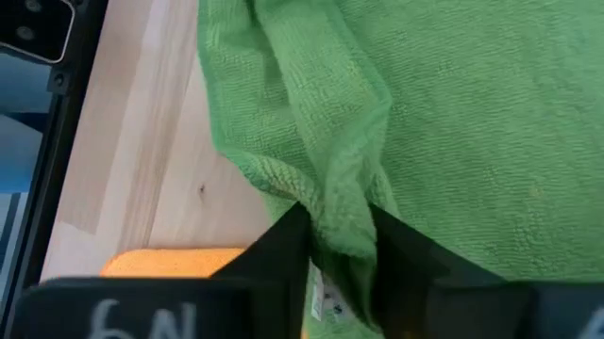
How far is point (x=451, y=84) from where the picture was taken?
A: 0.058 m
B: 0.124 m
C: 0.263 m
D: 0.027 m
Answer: B
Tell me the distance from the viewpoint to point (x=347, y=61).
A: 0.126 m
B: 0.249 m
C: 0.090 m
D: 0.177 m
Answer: A
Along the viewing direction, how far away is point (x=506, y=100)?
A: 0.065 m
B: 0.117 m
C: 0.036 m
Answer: B
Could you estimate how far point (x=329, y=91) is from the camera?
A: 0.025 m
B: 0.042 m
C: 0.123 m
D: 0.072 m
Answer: C
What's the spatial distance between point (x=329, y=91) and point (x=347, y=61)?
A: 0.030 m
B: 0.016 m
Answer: B
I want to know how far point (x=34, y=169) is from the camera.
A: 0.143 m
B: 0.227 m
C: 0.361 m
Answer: B
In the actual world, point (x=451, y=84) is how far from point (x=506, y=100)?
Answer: 0.021 m
